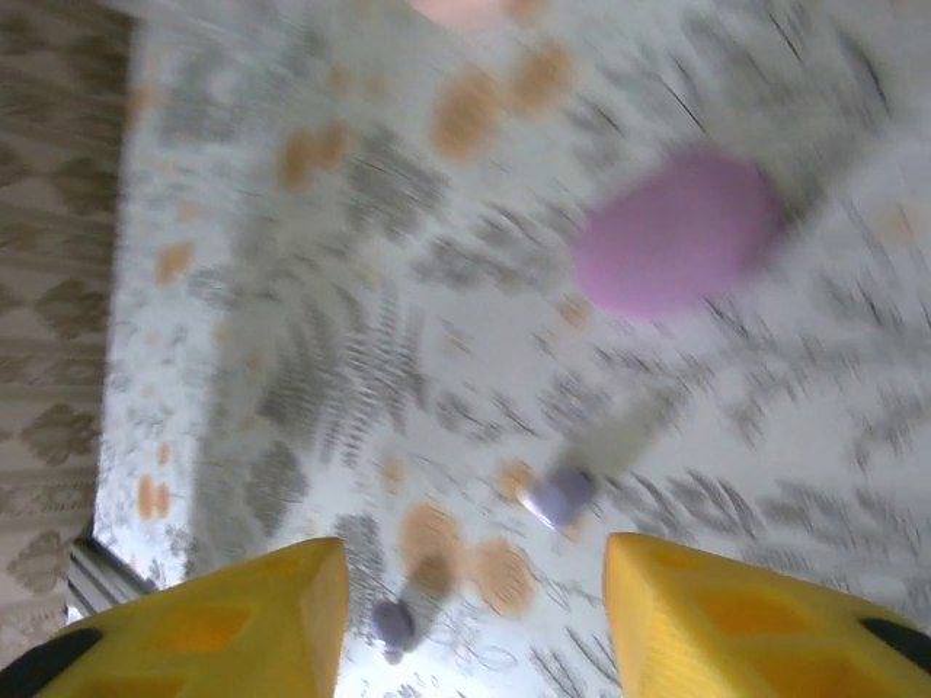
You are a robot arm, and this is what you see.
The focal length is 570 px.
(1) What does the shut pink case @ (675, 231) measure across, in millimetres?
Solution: 39 mm
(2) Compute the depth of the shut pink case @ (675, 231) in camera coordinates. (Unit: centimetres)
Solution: 15.7 cm
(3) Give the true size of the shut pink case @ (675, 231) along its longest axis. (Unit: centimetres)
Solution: 5.7 cm
